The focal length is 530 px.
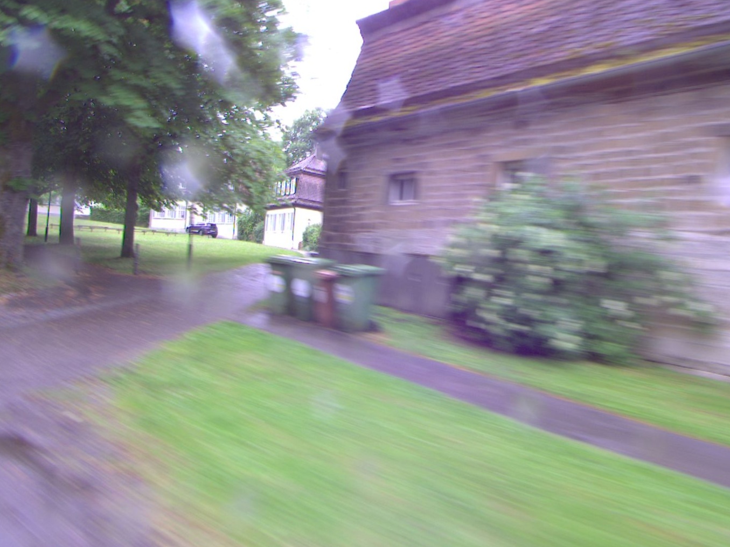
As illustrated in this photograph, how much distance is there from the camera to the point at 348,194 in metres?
13.7

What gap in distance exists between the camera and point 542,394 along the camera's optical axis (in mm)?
5886

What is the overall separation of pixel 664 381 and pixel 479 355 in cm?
244

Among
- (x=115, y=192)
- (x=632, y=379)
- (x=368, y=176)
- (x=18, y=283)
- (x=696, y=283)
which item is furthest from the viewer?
(x=115, y=192)

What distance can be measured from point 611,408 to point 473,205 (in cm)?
580

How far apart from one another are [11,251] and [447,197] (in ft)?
28.7

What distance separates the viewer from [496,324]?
735 cm

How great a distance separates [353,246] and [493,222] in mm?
5510

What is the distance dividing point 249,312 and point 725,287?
8.02 m

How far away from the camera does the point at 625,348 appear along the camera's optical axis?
7145mm

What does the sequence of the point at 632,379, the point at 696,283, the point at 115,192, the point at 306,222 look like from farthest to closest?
the point at 306,222 > the point at 115,192 > the point at 696,283 > the point at 632,379

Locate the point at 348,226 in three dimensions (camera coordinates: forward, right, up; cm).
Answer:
(1365, -39, 113)

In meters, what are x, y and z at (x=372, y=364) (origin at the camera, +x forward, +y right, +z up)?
(6.89, 0.10, -1.13)

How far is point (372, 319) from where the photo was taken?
28.9ft

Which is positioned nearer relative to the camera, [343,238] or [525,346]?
[525,346]

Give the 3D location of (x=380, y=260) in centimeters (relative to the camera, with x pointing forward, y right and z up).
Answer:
(1139, 35, 25)

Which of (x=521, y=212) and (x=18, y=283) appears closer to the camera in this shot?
(x=521, y=212)

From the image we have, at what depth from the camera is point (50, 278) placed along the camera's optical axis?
14019 millimetres

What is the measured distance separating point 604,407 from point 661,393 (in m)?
1.11

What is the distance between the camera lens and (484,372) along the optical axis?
263 inches

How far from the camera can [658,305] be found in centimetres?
751

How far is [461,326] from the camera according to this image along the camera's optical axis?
30.6 ft

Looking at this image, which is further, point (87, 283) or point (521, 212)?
point (87, 283)
